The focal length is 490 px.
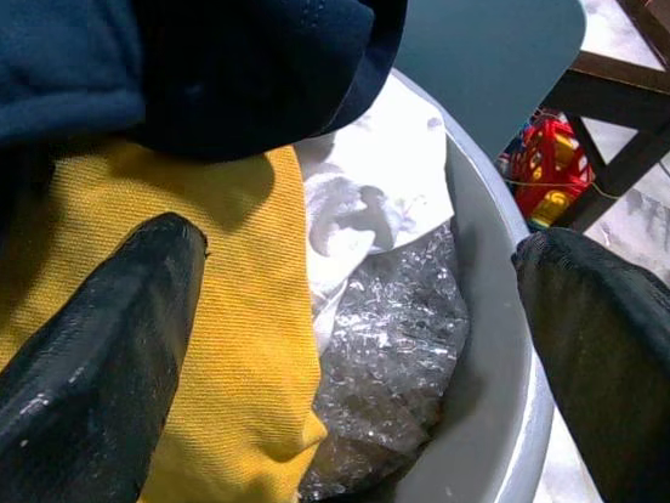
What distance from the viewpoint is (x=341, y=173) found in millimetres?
181

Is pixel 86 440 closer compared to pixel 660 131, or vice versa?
pixel 86 440

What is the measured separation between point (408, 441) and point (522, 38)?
217 mm

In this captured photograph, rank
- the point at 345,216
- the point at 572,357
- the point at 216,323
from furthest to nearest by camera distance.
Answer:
1. the point at 345,216
2. the point at 216,323
3. the point at 572,357

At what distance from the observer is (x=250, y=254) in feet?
0.465

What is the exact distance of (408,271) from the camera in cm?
21.5

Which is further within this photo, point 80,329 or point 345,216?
point 345,216

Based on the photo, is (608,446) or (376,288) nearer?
(608,446)

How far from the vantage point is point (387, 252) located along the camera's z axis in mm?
214

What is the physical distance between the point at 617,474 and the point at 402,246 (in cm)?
14.5

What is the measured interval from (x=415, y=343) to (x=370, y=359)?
2.1 centimetres

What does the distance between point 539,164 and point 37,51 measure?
97.7 centimetres

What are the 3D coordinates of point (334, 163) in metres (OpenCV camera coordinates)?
(0.000, -0.033, 0.181)

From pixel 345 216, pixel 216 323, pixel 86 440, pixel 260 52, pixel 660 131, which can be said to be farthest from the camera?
pixel 660 131

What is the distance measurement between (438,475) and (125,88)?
0.176m

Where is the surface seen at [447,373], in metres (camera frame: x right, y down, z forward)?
(0.048, 0.052, 0.209)

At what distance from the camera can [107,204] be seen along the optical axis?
11.7 centimetres

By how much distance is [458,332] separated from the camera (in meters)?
0.215

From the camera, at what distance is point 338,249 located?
0.181 m

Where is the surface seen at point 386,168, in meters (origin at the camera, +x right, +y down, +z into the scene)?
(0.020, -0.033, 0.191)

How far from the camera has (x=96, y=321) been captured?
2.49 inches

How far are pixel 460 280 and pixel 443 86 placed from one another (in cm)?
12.2

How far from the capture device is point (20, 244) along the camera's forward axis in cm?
11.1
